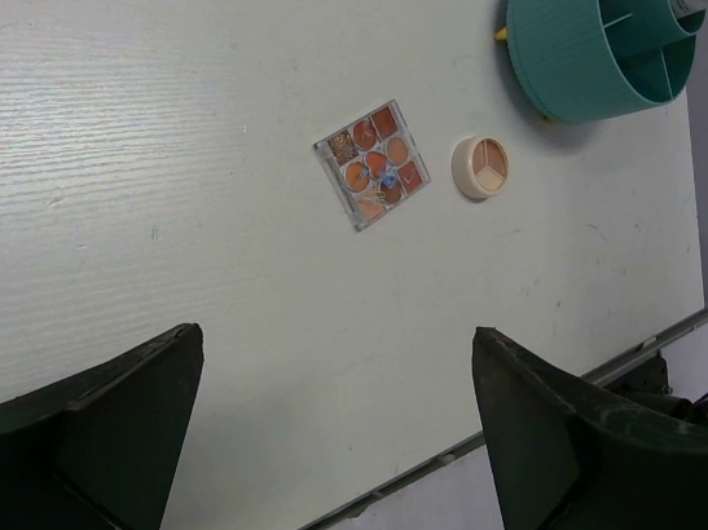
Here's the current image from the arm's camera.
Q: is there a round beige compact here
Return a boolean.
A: true
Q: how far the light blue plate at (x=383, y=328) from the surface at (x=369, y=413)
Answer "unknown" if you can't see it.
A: unknown
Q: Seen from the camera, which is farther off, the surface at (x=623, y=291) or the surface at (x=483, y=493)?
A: Looks like the surface at (x=623, y=291).
